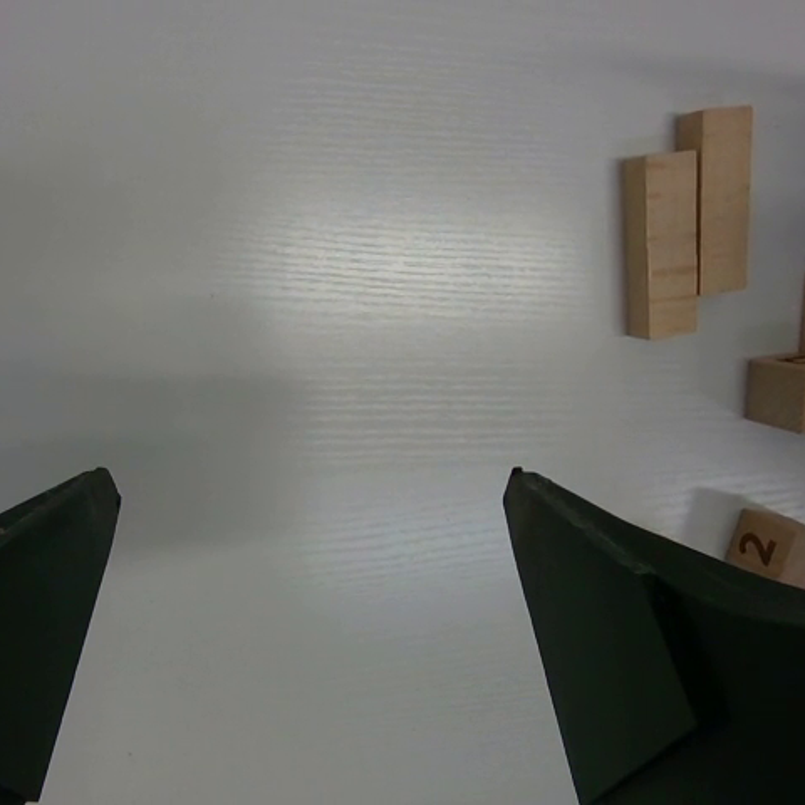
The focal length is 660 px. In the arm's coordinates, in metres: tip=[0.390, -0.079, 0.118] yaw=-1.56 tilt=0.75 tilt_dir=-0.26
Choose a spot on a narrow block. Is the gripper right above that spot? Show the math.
Narrow block: at (772, 545)
Where the gripper would land: (249, 410)
Offset right in the image ~ 0.244 m
Offset up in the image ~ -0.075 m
Image right, in the arm's axes = (cos(yaw), sin(yaw)) = (cos(-1.56), sin(-1.56)) = (0.011, -1.000)
Image up, in the arm's axes = (-sin(yaw), cos(yaw)) = (1.000, 0.011)
Move = offset right * image right + offset up * image up = 0.244 * (0.011, -1.000) + (-0.075) * (1.000, 0.011) = (-0.072, -0.245) m
New position = tip + move = (0.390, -0.079) + (-0.072, -0.245) = (0.318, -0.324) m
Length of the move = sqrt((-0.072)**2 + (-0.245)**2) = 0.255 m
Lined up (within 0.02 m)? 0.255 >= 0.02, so no
